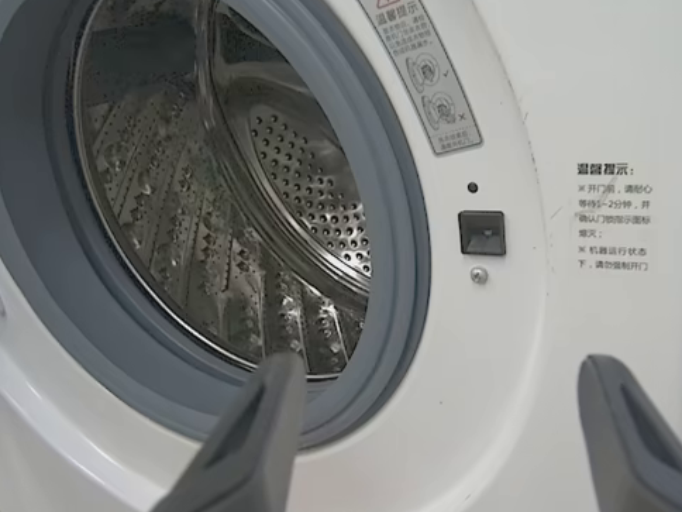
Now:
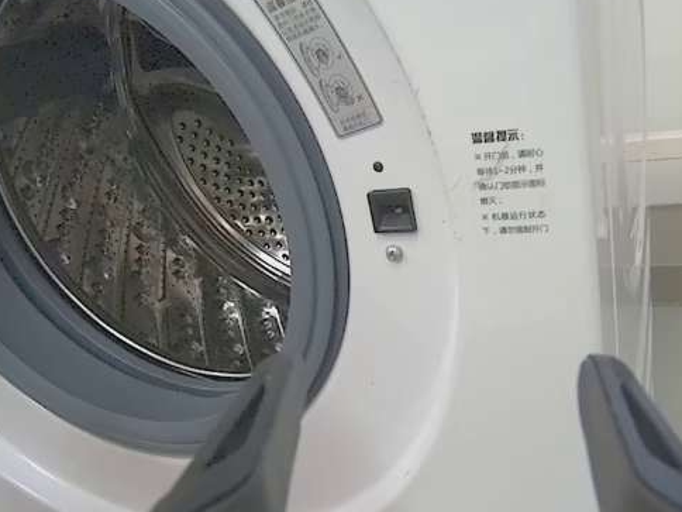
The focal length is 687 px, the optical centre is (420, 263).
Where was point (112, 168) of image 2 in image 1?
[187, 157]
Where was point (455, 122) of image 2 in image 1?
[561, 151]
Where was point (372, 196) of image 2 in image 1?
[463, 216]
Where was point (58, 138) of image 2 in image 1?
[138, 124]
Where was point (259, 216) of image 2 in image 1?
[325, 215]
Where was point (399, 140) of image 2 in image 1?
[499, 163]
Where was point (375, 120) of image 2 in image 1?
[475, 141]
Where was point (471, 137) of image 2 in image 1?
[577, 168]
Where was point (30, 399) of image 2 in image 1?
[95, 381]
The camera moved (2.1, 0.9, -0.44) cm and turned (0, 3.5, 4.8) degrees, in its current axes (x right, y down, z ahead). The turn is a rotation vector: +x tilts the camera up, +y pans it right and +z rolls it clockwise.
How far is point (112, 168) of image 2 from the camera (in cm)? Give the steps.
In image 1: (187, 157)
Lens distortion: small
With the camera's turn undone = (187, 157) rotated by (0, -3.5, -4.8) degrees = (131, 177)
Parallax in x = 131 - 112 = 19 px
Pixels from centre = 131 - 420 = -289 px
Depth = (focal length × move right - pixels from centre × move ahead) / parallax = (687 × 2.1 - (-289) × (-0.44)) / 19 = (1442.7 - 127.16) / 19 = 1315.54 / 19 = 69.2 cm
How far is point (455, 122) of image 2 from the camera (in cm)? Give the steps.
In image 1: (561, 151)
Lens distortion: small
With the camera's turn undone = (561, 151) rotated by (0, -3.5, -4.8) degrees = (508, 143)
Parallax in x = 508 - 455 = 53 px
Pixels from centre = 508 - 420 = 88 px
Depth = (focal length × move right - pixels from centre × move ahead) / parallax = (687 × 2.1 - 88 × (-0.44)) / 53 = (1442.7 - (-38.72)) / 53 = 1481.42 / 53 = 28.0 cm
